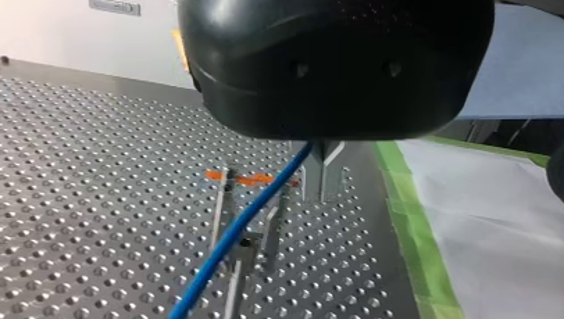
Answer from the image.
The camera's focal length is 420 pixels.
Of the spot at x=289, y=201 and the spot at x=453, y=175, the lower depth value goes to the spot at x=289, y=201.
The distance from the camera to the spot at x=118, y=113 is 54.7 cm.
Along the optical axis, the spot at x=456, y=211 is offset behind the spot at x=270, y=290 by 16.4 cm.
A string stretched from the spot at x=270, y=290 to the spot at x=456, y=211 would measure 27.7 cm.
